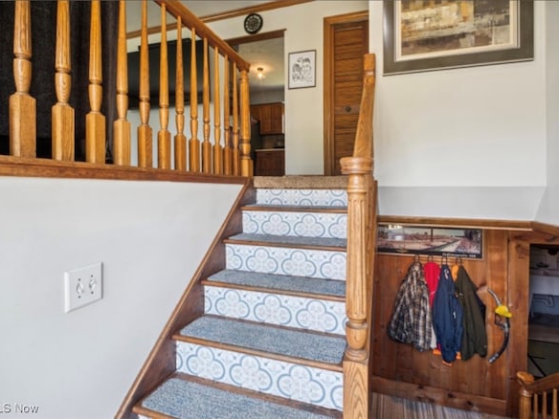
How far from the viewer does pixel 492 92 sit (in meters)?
2.04

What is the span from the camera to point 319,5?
3.39 metres

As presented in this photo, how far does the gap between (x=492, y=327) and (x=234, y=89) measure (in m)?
3.17

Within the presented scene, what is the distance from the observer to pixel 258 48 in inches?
175

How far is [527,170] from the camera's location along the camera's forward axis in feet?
6.60

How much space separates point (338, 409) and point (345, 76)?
318cm

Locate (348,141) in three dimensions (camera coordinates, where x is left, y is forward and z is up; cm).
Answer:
(-77, 342, 76)

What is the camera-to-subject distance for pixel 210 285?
1.65m

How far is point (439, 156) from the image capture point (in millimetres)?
2191

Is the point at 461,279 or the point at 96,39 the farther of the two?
the point at 461,279

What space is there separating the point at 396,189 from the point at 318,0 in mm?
2413

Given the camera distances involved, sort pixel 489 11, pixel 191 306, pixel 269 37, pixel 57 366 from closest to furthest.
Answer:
pixel 57 366, pixel 191 306, pixel 489 11, pixel 269 37

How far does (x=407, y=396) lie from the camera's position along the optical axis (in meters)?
3.12

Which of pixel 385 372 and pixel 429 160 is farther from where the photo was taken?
pixel 385 372

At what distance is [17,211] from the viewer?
2.72 ft

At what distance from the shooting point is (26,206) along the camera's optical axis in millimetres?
850

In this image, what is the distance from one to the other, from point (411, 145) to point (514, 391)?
2562mm

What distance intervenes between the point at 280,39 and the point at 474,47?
272cm

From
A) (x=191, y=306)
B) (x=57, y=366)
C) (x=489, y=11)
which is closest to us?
(x=57, y=366)

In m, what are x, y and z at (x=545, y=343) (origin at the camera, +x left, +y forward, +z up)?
(-3.57, 4.07, -1.81)

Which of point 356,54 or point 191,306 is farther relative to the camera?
point 356,54

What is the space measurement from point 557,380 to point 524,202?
1.12 metres

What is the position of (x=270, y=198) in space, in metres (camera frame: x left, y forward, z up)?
(0.06, 2.29, 0.08)
